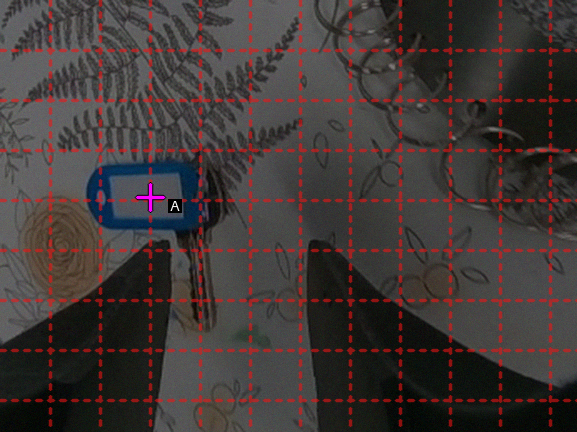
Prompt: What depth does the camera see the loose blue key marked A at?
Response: Roughly 21.3 cm from the viewpoint.

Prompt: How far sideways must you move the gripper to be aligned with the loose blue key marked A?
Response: Probably 2.9 cm to the left.

